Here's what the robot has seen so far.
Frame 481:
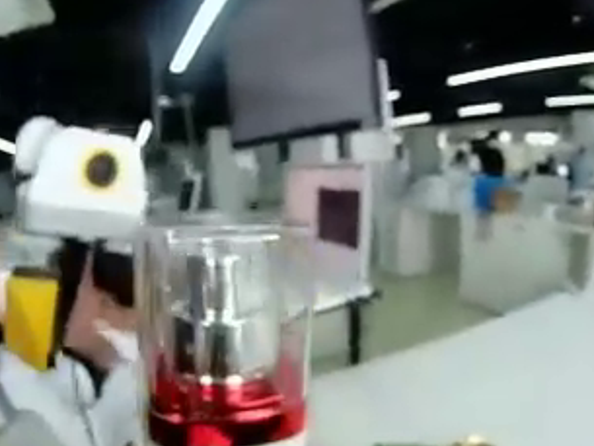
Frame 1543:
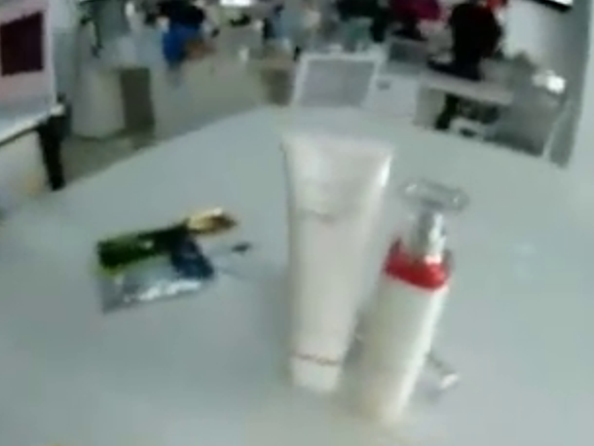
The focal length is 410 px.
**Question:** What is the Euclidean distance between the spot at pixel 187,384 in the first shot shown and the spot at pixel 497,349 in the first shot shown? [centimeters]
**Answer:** approx. 85.4 cm

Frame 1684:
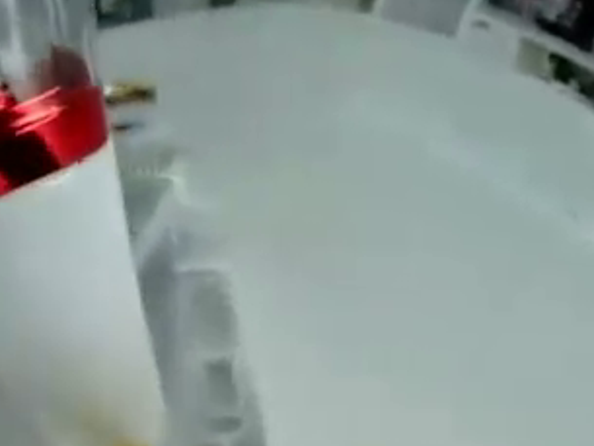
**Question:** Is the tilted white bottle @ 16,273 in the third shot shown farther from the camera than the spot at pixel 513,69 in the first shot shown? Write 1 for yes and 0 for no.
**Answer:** 0

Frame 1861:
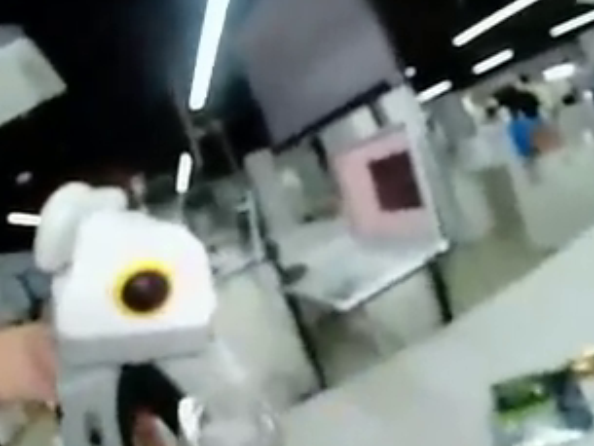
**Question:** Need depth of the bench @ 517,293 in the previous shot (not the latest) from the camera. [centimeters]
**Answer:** approx. 21.8 cm

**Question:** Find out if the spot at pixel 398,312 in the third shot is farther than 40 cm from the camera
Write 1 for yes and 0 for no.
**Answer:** 0

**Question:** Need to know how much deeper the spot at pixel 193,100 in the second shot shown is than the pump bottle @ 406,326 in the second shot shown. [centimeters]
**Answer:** approx. 260.3 cm

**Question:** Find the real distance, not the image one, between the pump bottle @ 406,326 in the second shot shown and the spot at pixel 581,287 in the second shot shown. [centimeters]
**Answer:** approx. 37.4 cm

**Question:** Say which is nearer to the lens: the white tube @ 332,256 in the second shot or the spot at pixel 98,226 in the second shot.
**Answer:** the white tube @ 332,256 in the second shot

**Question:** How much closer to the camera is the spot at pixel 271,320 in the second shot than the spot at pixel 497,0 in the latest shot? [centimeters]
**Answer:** 335.9 cm

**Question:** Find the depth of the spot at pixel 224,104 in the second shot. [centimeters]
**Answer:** approx. 278.6 cm

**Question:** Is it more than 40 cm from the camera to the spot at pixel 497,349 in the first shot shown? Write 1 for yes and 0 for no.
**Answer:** 1

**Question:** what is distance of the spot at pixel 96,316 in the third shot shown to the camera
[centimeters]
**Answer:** approx. 6.6 cm

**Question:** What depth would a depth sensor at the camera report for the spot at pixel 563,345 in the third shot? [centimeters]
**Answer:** approx. 19.1 cm

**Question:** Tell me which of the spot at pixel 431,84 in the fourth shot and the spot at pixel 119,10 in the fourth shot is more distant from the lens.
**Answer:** the spot at pixel 431,84 in the fourth shot

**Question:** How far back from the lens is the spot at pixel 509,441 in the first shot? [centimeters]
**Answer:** approx. 47.0 cm

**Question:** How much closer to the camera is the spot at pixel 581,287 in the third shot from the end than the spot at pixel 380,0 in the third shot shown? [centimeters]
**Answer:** 102.2 cm

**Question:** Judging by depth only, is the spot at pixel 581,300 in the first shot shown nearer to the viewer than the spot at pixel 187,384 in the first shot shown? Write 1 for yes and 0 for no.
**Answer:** 0

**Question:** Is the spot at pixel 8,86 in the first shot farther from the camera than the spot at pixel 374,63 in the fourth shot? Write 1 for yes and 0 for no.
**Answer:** 1

